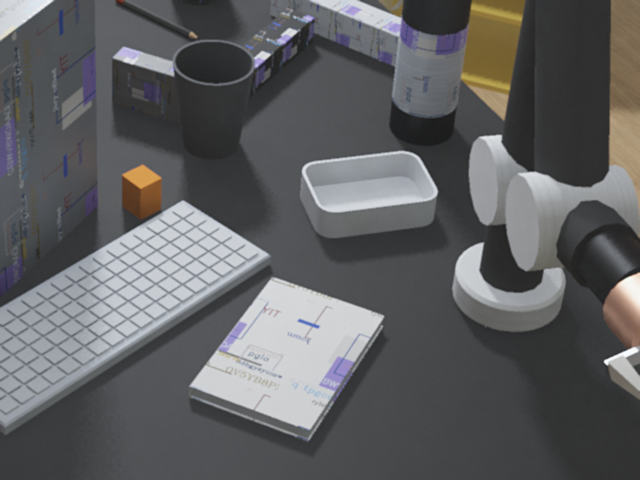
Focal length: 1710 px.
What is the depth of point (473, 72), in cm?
349.4
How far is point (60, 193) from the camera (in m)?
1.76
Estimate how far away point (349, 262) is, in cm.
180.7
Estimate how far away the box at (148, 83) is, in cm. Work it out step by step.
Actual size ≈ 6.8 cm
Edges: (140, 111), (156, 57)
Size in pixels = √((156 - 140)² + (111 - 57)²) = 56 px
Depth = focal length × actual size / size in pixels = 1710 × 6.8 / 56 = 207.6 cm
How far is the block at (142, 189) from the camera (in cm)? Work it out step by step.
Actual size ≈ 5.7 cm
Edges: (142, 165), (142, 218)
Size in pixels = 218 - 165 = 53 px
Depth = focal length × actual size / size in pixels = 1710 × 5.7 / 53 = 183.9 cm
